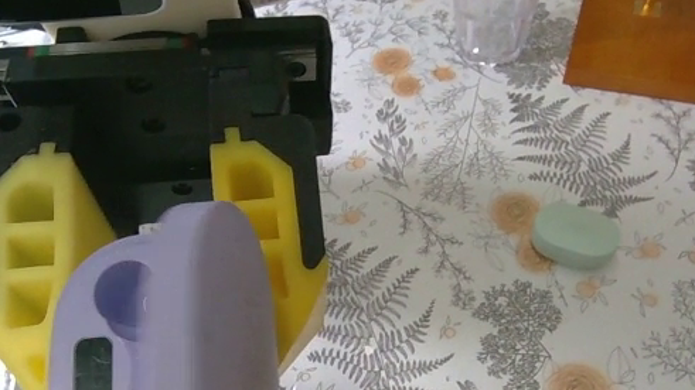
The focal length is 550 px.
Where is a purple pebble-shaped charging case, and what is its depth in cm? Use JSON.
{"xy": [177, 298], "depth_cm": 9.4}
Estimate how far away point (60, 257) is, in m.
0.126
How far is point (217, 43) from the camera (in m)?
0.147
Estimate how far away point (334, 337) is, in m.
0.395
